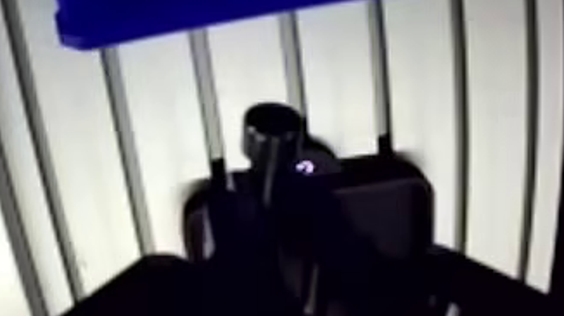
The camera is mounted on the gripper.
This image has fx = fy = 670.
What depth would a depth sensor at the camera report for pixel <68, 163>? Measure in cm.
The depth is 37.3 cm.
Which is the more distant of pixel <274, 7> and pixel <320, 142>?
Pixel <320, 142>, I'd say.
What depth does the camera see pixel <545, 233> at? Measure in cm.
It's 43.4 cm away.
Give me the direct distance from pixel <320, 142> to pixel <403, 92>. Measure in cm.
Roughly 5.7 cm in a straight line.
